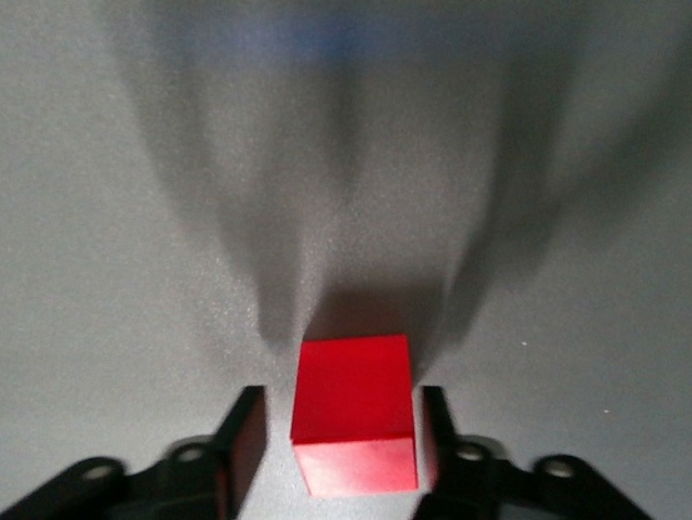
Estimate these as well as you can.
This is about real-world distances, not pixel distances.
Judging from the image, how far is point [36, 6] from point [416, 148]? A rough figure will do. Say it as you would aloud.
Eight centimetres
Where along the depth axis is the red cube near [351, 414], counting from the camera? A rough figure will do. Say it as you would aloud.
Fourteen centimetres
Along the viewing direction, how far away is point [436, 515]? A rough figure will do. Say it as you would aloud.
Nine centimetres
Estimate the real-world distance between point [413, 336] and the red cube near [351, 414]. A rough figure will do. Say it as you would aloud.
Three centimetres
